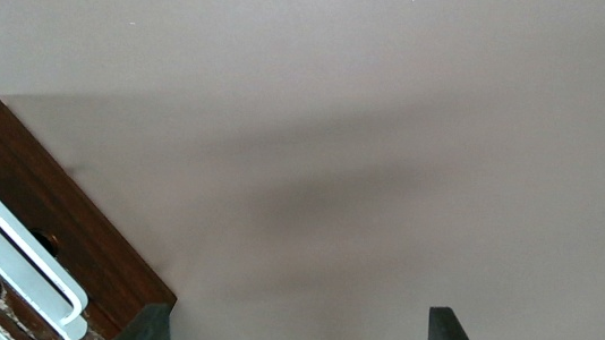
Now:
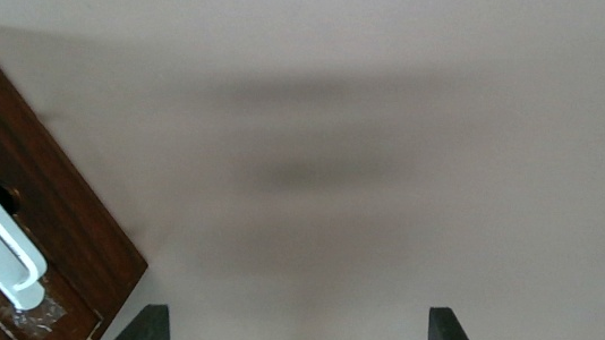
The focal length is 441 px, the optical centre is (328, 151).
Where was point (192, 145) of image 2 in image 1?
[205, 178]
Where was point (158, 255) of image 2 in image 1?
[185, 288]
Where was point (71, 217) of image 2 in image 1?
[104, 257]
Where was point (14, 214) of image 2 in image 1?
[55, 257]
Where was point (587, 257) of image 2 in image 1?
[589, 237]
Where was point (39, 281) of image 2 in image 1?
[81, 315]
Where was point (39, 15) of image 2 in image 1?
[60, 80]
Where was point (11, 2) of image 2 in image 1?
[36, 72]
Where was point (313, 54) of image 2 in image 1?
[304, 81]
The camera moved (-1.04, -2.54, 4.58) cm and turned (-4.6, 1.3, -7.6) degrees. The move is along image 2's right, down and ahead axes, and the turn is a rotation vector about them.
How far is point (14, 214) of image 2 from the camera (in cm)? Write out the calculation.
Match in image 1: (55, 257)
Lens distortion: small
Without the rotation = (55, 257) rotated by (4.6, -1.3, 7.6) degrees = (35, 184)
Parallax in y = 184 - 214 = -30 px
Pixels from centre = 184 - 151 = 33 px
Depth = (focal length * move down - pixels from centre * move ahead) / parallax = (441 * (-2.54) - 33 * 4.58) / (-30) = (-1120.14 - 151.14) / (-30) = -1271.28 / (-30) = 42.4 cm
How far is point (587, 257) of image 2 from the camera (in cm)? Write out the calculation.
Match in image 1: (589, 237)
Lens distortion: small
Without the rotation = (589, 237) rotated by (4.6, -1.3, 7.6) degrees = (561, 232)
Parallax in x = 561 - 587 = -26 px
Pixels from centre = 561 - 328 = 233 px
Depth = (focal length * move right - pixels from centre * move ahead) / parallax = (441 * (-1.04) - 233 * 4.58) / (-26) = (-458.64 - 1067.14) / (-26) = -1525.78 / (-26) = 58.7 cm
